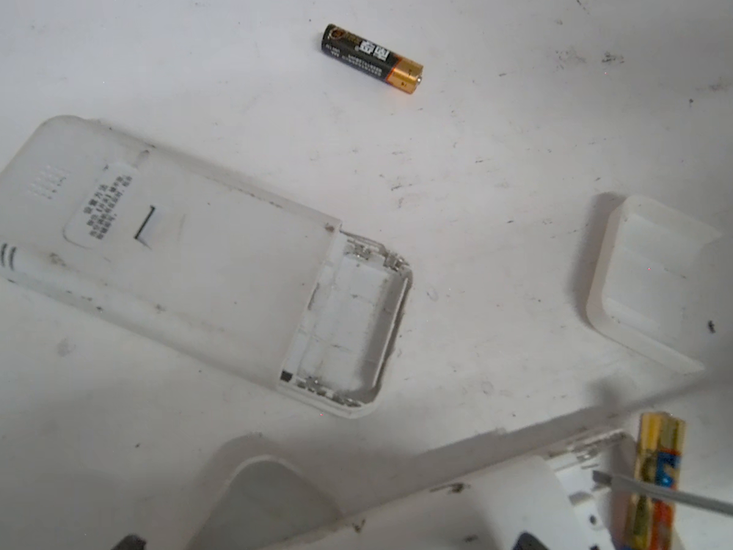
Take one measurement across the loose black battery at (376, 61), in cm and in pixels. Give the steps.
True size: about 4.4 cm
Edges: (322, 35), (419, 82)
Size in pixels = sqrt((419 - 322)^2 + (82 - 35)^2) = 108 px
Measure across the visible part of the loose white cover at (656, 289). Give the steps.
True size: about 5.4 cm
Edges: (640, 353), (677, 211)
Size in pixels = sqrt((677 - 640)^2 + (353 - 211)^2) = 147 px
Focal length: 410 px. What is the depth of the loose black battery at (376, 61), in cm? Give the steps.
Depth = focal length * true size / size in pixels = 410 * 4.4 / 108 = 16.7 cm
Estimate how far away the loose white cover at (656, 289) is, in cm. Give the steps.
Depth = focal length * true size / size in pixels = 410 * 5.4 / 147 = 15.1 cm
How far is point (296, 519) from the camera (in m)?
0.12
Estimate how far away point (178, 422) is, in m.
0.12
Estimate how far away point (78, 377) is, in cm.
12.3
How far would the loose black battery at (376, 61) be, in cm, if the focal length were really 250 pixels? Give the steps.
Depth = focal length * true size / size in pixels = 250 * 4.4 / 108 = 10.2 cm
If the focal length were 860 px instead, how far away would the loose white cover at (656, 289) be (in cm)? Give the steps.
Depth = focal length * true size / size in pixels = 860 * 5.4 / 147 = 31.6 cm
